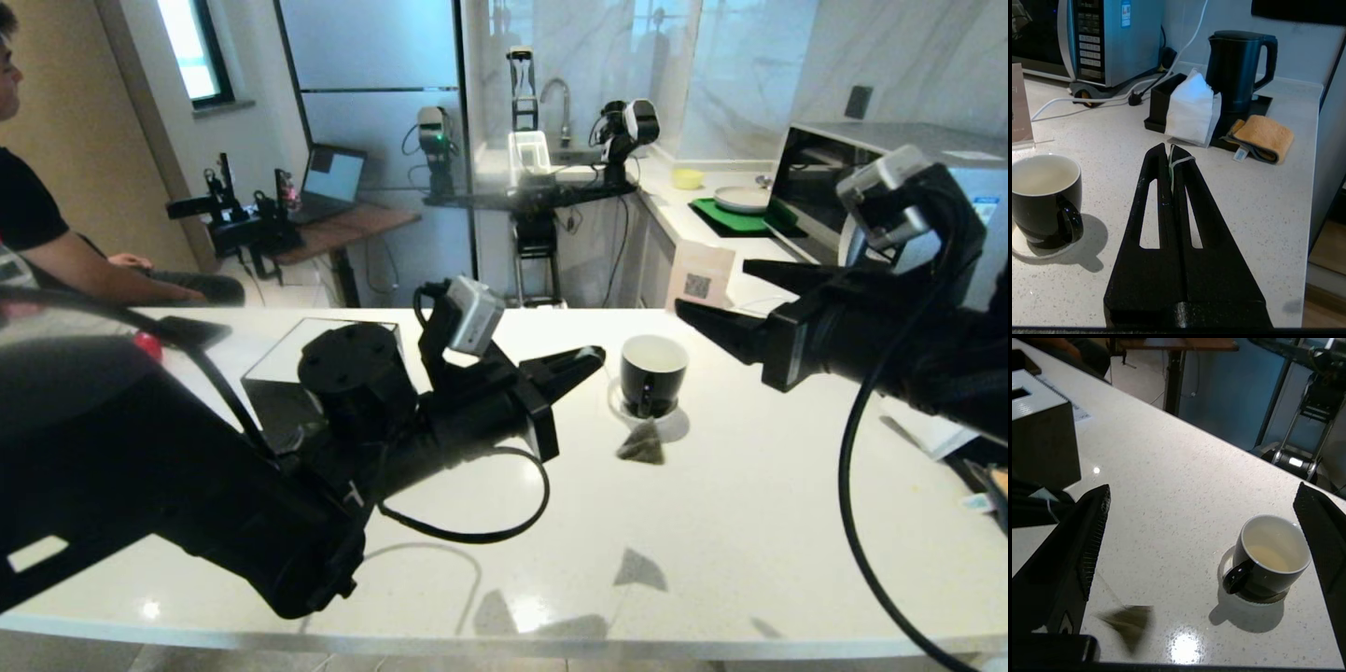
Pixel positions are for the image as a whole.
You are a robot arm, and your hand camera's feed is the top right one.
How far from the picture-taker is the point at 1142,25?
0.877 metres

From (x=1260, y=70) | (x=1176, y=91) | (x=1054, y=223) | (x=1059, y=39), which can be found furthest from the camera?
(x=1260, y=70)

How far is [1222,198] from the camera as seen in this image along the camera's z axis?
494 millimetres

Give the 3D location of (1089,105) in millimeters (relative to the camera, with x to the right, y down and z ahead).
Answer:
(-230, -159, 754)

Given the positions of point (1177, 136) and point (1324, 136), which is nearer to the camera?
point (1177, 136)

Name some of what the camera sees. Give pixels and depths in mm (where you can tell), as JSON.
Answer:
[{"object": "cup", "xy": [1041, 194]}, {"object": "microwave", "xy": [1105, 37], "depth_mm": 730}, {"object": "orange cloth", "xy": [1264, 136], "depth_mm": 634}, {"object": "black kettle", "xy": [1236, 70], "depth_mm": 747}]

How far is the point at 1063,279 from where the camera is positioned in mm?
329

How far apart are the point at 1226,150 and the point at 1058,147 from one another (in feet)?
1.105

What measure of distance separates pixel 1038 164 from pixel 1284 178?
0.416 metres

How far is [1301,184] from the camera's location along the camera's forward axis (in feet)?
1.821

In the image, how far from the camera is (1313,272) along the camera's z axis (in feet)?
4.123

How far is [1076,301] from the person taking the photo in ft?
1.011

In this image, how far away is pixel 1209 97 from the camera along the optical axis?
0.678 metres

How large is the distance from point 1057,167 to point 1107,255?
0.424ft

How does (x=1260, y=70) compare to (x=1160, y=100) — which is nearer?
(x=1160, y=100)

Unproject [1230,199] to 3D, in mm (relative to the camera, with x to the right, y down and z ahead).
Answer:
(79, 52, 494)

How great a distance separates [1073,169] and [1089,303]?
6.08 inches

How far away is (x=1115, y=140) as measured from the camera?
617mm
